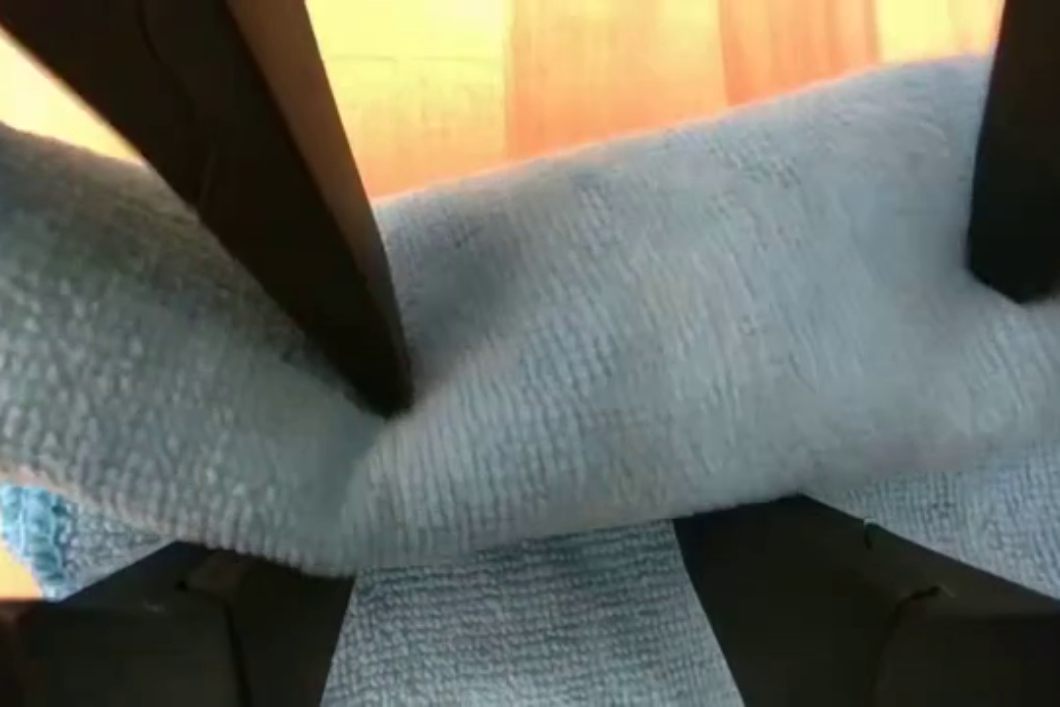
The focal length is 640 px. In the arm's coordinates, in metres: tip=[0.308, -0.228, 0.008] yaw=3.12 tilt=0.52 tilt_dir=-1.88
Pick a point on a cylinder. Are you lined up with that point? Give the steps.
Cylinder: pixel (615, 374)
Spot straight below the gripper: (519, 471)
Error right in the image ≈ 0.006 m
Error up in the image ≈ 0.013 m
Image right, in the arm's axes = (cos(yaw), sin(yaw)) = (cos(3.12), sin(3.12)) = (-1.000, 0.022)
Image up, in the arm's axes = (-sin(yaw), cos(yaw)) = (-0.022, -1.000)
Move = error right × image right + error up × image up = 0.006 × (-1.000, 0.022) + 0.013 × (-0.022, -1.000) = (-0.006, -0.013) m
Target = tip + move = (0.308, -0.228) + (-0.006, -0.013) = (0.302, -0.241) m
Distance to move = √((-0.006)² + (-0.013)²) = 0.014 m
Lined up (within 0.02 m)? 0.014 < 0.02, so yes
